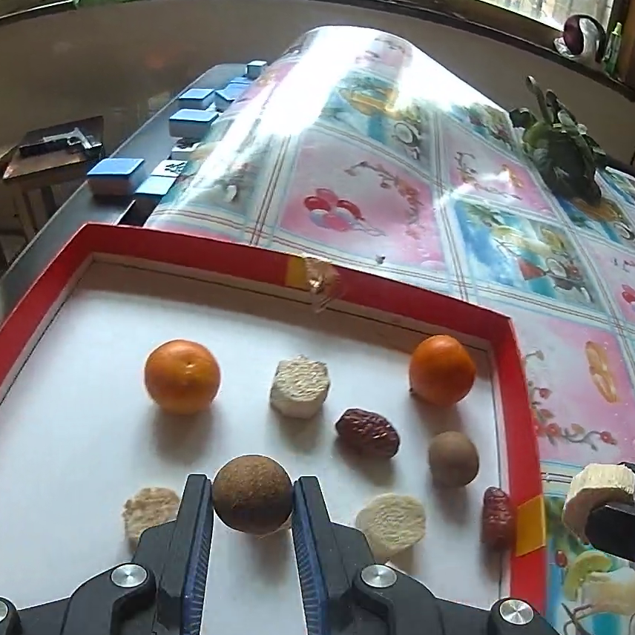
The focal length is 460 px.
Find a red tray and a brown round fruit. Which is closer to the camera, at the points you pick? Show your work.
Red tray: pixel (523, 418), depth ~ 19.8 cm
Brown round fruit: pixel (252, 494), depth ~ 11.3 cm
Compare the depths: 11.3 < 19.8
Answer: brown round fruit
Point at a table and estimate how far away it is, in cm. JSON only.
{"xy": [627, 359], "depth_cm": 25.9}
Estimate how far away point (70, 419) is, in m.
0.205
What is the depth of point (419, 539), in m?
0.169
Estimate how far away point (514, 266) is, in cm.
31.1
